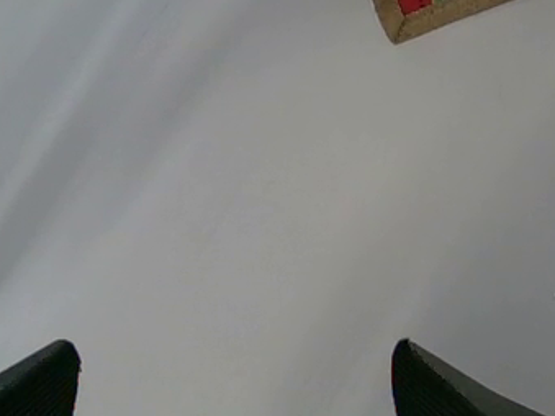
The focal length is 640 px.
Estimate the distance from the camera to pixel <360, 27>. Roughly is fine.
roughly 416 millimeters
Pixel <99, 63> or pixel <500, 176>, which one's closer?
pixel <500, 176>
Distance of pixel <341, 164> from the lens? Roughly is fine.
roughly 380 millimeters
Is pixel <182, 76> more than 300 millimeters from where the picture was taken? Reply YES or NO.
YES
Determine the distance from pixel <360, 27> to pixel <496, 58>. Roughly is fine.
roughly 91 millimeters
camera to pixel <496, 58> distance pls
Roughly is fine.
roughly 363 millimeters
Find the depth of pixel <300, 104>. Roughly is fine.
roughly 412 millimeters
